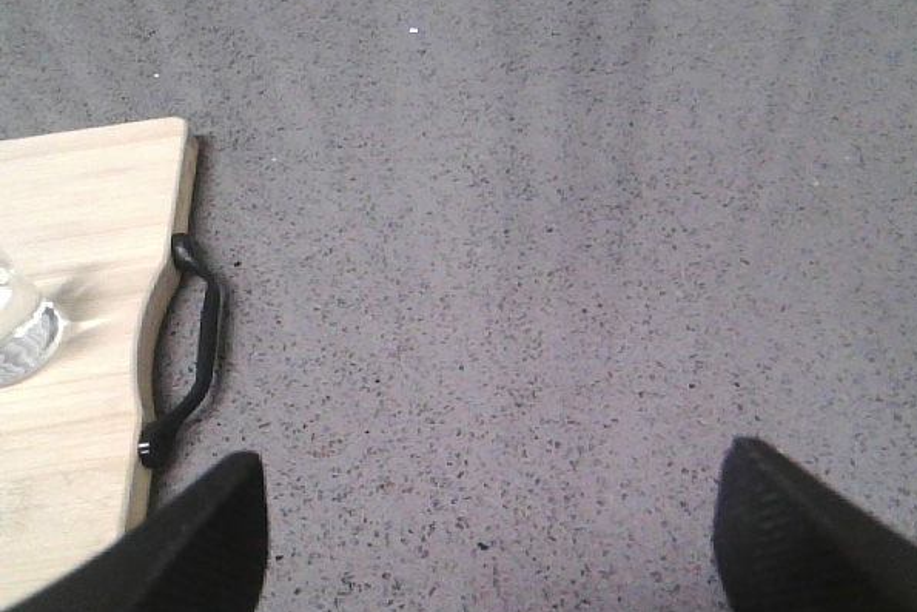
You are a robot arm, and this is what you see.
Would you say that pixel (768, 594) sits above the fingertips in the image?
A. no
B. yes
A.
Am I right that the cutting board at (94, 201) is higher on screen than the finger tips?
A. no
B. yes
B.
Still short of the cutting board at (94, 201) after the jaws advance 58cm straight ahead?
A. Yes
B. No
B.
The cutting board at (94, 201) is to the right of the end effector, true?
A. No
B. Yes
A.
